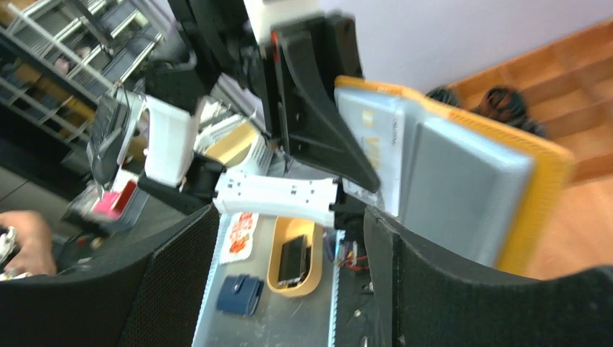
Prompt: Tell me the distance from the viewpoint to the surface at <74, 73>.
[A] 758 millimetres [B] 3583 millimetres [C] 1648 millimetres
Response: [B] 3583 millimetres

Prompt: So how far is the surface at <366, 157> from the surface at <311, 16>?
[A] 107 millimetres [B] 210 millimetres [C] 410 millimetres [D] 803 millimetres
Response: [A] 107 millimetres

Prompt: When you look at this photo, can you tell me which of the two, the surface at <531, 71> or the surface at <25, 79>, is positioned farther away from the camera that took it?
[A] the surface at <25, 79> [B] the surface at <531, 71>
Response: [A] the surface at <25, 79>

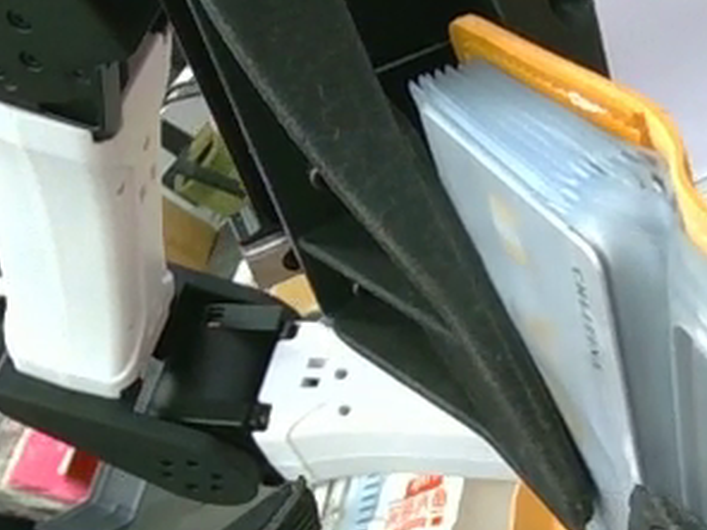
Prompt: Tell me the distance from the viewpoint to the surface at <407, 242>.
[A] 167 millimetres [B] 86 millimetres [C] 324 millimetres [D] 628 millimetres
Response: [A] 167 millimetres

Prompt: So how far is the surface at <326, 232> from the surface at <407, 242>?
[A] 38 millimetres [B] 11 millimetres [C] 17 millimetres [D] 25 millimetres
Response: [A] 38 millimetres

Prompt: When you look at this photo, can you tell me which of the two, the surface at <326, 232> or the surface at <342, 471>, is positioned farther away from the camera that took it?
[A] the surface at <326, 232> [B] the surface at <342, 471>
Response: [B] the surface at <342, 471>

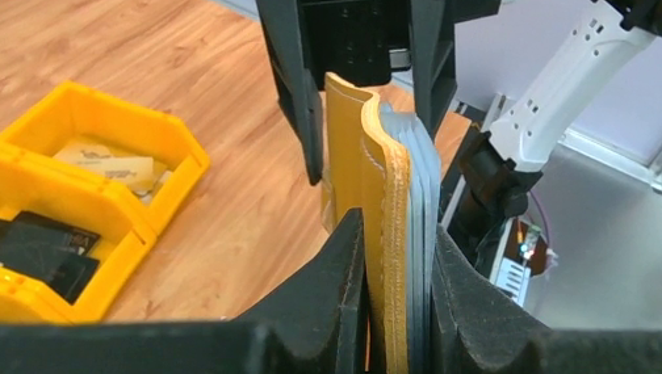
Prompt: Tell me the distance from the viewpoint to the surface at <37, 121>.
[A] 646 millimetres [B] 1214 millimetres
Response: [A] 646 millimetres

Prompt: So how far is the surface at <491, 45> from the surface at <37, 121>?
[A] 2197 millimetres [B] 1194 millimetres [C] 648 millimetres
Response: [C] 648 millimetres

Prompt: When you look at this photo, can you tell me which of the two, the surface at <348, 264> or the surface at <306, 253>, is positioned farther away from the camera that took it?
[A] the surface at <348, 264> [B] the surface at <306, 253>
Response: [B] the surface at <306, 253>

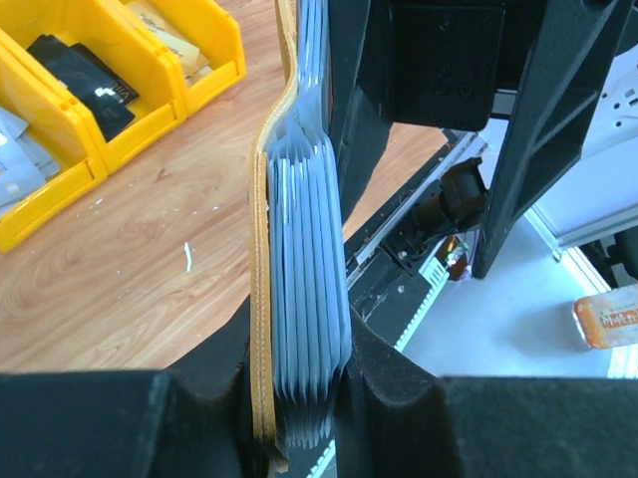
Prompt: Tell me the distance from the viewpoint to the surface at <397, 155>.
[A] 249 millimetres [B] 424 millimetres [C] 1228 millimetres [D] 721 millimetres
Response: [D] 721 millimetres

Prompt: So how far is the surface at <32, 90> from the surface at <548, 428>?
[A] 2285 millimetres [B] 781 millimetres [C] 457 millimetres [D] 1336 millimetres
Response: [C] 457 millimetres

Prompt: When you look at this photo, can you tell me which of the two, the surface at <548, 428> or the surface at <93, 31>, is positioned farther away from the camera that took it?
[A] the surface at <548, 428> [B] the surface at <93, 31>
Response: [B] the surface at <93, 31>

